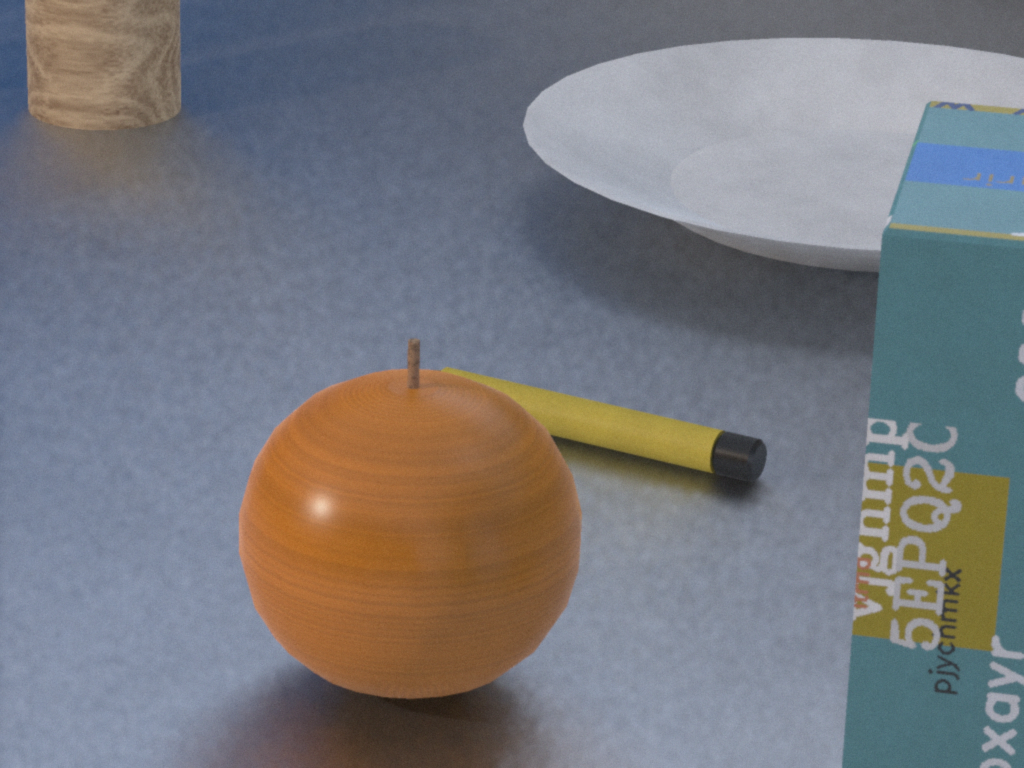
Tell me which of the pen seen at (x=635, y=430) and the spot at (x=251, y=564) sits nearer to the lens.
Answer: spot at (x=251, y=564)
Depth comparison between the spot at (x=414, y=102) and the spot at (x=947, y=747): which is farther?
Answer: spot at (x=414, y=102)
Range to the spot at (x=913, y=368) (metres)? No need to be exact. Digits only.
Answer: 0.42
For my depth test, please say which of the spot at (x=648, y=119) and the spot at (x=887, y=424) is the farther object.
Answer: spot at (x=648, y=119)
Find out if the spot at (x=838, y=169) is farther than 0.8 m from the camera
Answer: yes
Find the distance between the spot at (x=887, y=424) and the pen seen at (x=635, y=430). [metres] No need to be exact. Digits only.
Answer: 0.35
